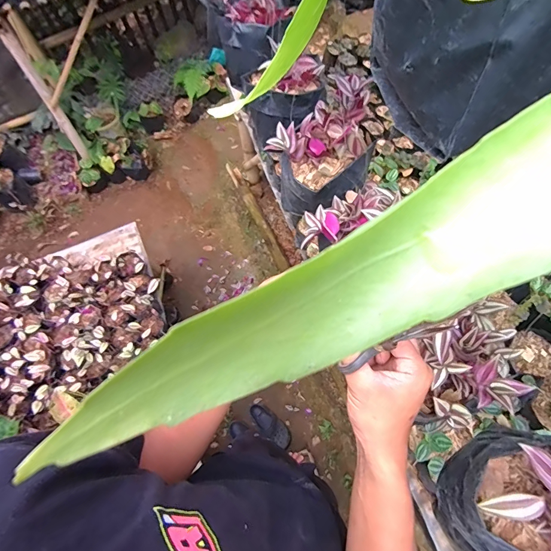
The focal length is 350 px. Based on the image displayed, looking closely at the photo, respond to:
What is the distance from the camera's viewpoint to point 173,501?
25.0 centimetres

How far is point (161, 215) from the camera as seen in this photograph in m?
2.566

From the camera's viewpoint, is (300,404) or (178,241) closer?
(300,404)

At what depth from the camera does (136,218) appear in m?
2.609

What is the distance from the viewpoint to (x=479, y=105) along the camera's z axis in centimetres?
16.3

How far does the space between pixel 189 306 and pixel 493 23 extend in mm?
2162

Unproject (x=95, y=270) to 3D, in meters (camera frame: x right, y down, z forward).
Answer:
(-0.795, -0.023, 1.613)

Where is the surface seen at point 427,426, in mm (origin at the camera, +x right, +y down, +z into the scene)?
(409, 406, 914)

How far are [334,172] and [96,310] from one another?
1.311m

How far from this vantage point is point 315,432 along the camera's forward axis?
1812 mm

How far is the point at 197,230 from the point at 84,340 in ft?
3.908

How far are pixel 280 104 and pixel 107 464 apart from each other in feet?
2.110

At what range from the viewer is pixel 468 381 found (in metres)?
0.392

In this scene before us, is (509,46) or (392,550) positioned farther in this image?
(392,550)

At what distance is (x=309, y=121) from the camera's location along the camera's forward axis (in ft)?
1.870

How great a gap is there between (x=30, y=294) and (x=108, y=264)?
1.105 ft

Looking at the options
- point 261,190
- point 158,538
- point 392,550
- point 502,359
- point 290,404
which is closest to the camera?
point 158,538

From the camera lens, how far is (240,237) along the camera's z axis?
7.474 ft

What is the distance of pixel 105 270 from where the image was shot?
1.615 meters

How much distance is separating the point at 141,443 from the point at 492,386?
15.45 inches

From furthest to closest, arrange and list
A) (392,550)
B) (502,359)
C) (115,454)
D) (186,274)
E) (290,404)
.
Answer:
(186,274) > (290,404) > (502,359) > (392,550) > (115,454)

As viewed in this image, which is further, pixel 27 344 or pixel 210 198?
pixel 210 198

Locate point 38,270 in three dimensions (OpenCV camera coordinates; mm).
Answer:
(-1057, -21, 1642)
